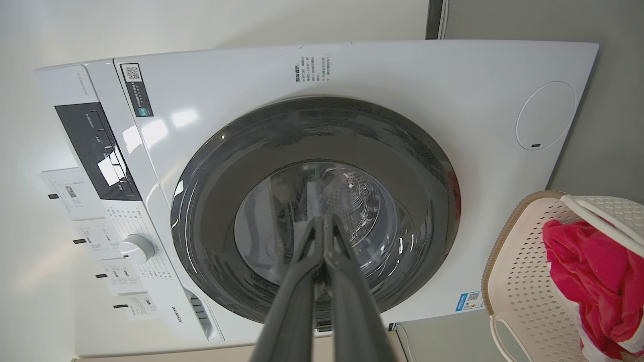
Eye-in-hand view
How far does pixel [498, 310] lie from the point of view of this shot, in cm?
47.7 cm.
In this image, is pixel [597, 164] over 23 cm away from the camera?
Yes.
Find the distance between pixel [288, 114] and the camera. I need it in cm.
31.5 cm.
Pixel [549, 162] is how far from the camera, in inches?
17.3 in.
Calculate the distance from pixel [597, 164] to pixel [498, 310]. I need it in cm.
31.2 cm.
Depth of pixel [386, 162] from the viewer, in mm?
369 mm.
